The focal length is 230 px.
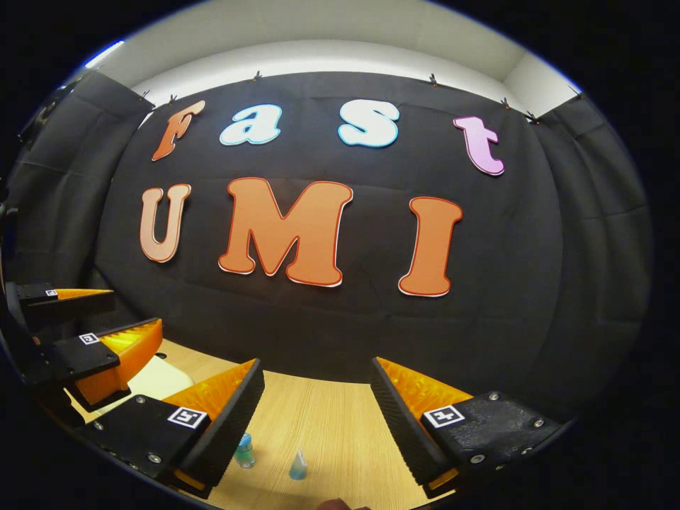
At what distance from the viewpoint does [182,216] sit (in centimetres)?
60.5

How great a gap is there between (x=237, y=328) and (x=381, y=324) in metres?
0.430

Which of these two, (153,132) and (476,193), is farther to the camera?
(153,132)

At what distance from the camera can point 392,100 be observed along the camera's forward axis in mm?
584

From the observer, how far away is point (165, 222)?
1.990 ft

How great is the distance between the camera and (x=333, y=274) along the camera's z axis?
58.3 centimetres

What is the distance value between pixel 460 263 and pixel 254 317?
61.6cm

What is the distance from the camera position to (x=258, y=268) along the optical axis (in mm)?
592

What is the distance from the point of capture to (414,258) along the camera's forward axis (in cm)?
58.5

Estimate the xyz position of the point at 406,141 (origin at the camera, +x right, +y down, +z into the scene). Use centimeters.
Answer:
(20.5, -38.1, 58.2)

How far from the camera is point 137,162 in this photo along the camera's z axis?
647 mm

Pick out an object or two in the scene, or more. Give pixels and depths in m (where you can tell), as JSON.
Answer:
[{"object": "suitcase", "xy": [156, 373], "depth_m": 0.382}, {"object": "blue cone-topped bottle", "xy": [298, 465]}]

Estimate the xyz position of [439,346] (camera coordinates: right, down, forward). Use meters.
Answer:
(0.309, 0.306, 0.596)

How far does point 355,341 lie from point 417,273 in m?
0.273

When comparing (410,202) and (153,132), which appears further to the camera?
(153,132)

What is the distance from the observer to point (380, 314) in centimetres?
59.3

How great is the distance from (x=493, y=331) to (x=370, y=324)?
42.9cm
